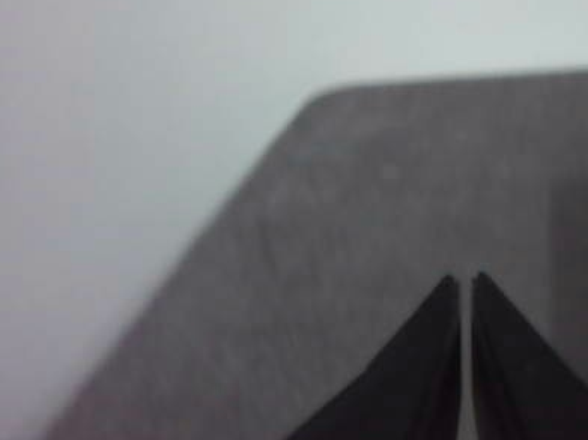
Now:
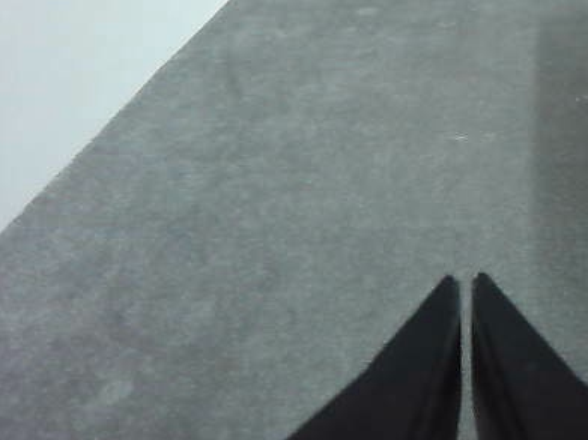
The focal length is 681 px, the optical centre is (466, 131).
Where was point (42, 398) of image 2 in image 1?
out of view
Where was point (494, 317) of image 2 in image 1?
on the gripper
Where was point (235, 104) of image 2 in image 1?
[270, 276]
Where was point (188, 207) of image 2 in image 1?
[229, 394]
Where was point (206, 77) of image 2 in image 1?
[242, 244]
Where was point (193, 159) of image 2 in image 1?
[232, 339]
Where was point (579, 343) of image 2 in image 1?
out of view
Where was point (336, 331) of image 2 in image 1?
out of view
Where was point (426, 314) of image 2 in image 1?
on the gripper
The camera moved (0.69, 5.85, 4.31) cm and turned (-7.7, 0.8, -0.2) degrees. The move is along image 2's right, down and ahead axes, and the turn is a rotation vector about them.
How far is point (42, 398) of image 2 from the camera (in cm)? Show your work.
Same point in image 1: out of view, so can't triangulate
Estimated depth ≈ 28.1 cm
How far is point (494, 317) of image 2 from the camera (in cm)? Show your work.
Same point in image 1: it moves with the camera, so can't triangulate
Estimated depth ≈ 10.3 cm
